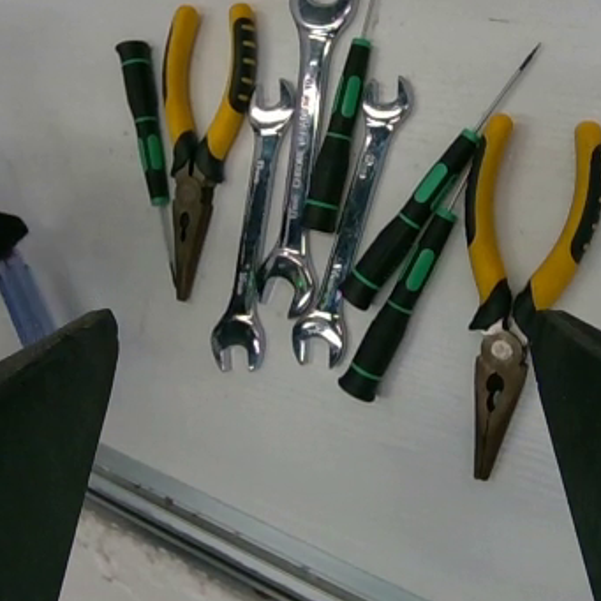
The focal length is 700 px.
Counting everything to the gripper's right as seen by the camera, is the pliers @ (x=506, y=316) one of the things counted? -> Yes
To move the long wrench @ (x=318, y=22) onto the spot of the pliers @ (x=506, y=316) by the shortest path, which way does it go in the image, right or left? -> Right
